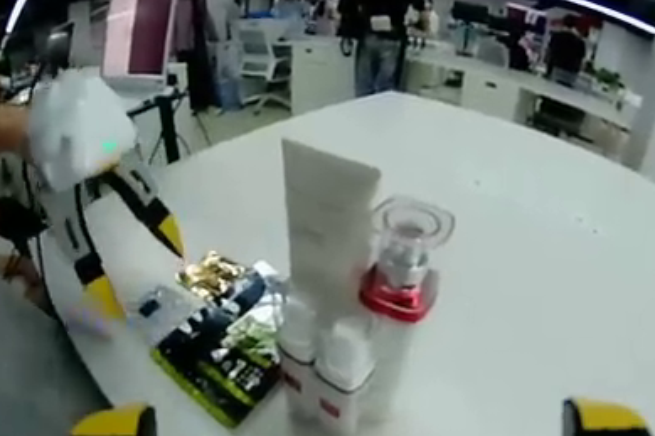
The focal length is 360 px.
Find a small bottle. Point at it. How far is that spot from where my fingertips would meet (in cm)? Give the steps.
Where the fingertips would meet: at (389, 393), depth ≈ 12.8 cm
Small bottle: at (346, 364), depth ≈ 17.3 cm
Forward = object depth − fingertip depth = 17.3 − 12.8 = 4.5 cm
Right of the fingertips ≈ -1.8 cm
Down from the fingertips ≈ 0.3 cm
Straight-line distance = √(forward² + right² + down²) = √(4.5² + (-1.8)² + 0.3²) = 4.9 cm
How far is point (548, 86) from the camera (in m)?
2.315
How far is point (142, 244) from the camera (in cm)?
38.7
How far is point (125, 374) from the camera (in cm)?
24.4
